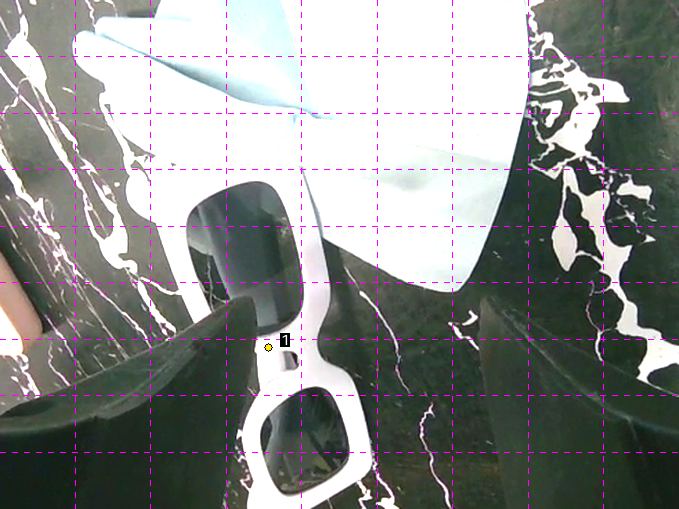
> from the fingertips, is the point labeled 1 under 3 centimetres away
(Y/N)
N
